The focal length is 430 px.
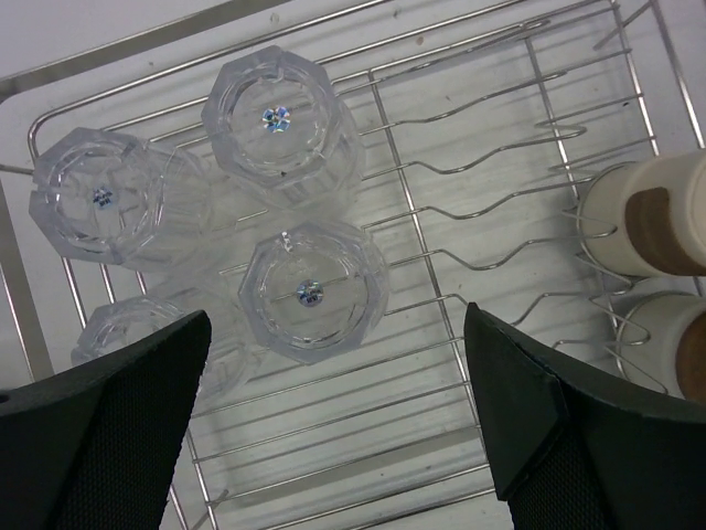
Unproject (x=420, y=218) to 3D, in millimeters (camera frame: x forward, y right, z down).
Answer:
(310, 44, -36)

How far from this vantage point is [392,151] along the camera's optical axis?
0.31 m

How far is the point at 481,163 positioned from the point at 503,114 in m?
0.04

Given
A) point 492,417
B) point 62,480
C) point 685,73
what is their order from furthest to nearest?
point 685,73, point 492,417, point 62,480

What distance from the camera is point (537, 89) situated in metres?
0.31

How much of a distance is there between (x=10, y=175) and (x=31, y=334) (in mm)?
176

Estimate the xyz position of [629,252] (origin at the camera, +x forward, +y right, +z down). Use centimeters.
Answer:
(24.3, 15.4, -0.9)

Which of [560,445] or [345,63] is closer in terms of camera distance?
[560,445]

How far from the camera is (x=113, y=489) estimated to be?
8.8cm

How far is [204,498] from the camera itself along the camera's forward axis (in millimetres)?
314

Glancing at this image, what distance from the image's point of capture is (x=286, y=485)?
0.32 meters

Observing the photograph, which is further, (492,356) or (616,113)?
(616,113)

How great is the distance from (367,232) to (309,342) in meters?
0.13

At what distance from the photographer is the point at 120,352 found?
0.11m

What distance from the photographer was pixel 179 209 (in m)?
0.22

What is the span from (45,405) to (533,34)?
35.0 centimetres

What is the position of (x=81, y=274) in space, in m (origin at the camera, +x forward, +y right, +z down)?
(0.318, -0.208, 0.004)

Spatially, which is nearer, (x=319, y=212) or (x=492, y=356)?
(x=492, y=356)

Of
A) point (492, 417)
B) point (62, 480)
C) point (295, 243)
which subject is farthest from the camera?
point (295, 243)

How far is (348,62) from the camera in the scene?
310 millimetres

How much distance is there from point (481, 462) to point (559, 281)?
143 millimetres

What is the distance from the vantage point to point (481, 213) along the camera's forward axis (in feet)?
1.01

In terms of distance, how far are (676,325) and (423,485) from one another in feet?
0.65
